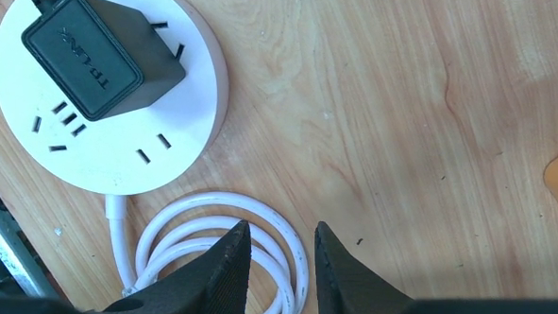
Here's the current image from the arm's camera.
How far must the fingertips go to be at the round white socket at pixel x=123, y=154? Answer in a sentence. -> The gap between the jaw tips and the round white socket at pixel x=123, y=154 is about 3.6 inches.
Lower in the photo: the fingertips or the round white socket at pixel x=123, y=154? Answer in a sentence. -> The fingertips are lower in the photo.
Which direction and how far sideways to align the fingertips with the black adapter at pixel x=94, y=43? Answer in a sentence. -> The horizontal offset in the image from the tool tip to the black adapter at pixel x=94, y=43 is 2.3 inches to the left.
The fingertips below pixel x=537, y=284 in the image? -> No.
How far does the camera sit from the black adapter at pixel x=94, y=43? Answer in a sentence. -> From the look of it, the black adapter at pixel x=94, y=43 is 5.0 inches from the camera.
